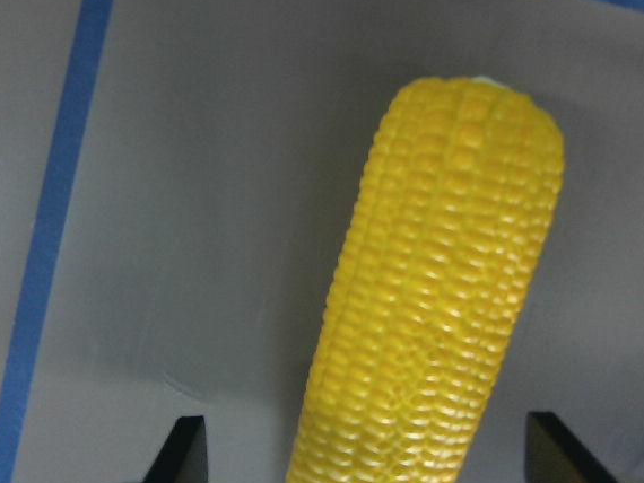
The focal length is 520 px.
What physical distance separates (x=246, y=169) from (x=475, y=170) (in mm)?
75

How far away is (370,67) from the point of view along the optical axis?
16.4 cm

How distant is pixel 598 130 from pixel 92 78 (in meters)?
0.161

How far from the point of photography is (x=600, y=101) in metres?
0.163

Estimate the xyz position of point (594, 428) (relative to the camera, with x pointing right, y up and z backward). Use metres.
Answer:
(0.090, -0.062, -0.173)

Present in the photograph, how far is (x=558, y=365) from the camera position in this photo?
171 mm

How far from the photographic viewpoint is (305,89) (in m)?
0.165

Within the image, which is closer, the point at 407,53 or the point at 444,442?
the point at 444,442

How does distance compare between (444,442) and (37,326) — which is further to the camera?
(37,326)

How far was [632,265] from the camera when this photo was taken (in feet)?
0.550

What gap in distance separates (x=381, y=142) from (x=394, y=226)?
0.025 metres

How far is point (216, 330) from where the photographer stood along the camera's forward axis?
17.2 cm

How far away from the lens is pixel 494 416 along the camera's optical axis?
17.3 cm

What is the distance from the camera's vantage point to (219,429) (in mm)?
175

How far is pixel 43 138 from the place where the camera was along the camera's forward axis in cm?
16.8

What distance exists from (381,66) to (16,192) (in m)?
0.124

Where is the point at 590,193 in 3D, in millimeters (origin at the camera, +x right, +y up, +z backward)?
(85, 15, -166)

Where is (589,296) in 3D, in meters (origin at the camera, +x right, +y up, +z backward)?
(0.086, -0.018, -0.169)

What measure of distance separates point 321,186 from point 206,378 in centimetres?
7.4

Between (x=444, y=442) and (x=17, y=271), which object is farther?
(x=17, y=271)
